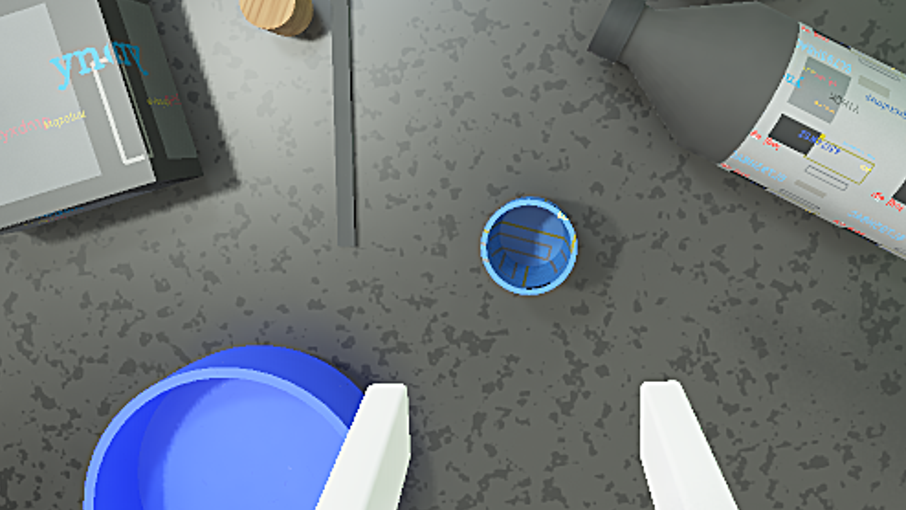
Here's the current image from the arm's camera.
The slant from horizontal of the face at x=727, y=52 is 32 deg.
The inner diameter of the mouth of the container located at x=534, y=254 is 3.6 cm.
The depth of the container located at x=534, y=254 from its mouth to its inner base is 4.1 cm.
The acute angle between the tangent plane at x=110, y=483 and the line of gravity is 1 deg.
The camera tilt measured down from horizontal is 78 deg.
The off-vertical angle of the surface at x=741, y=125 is 58 deg.
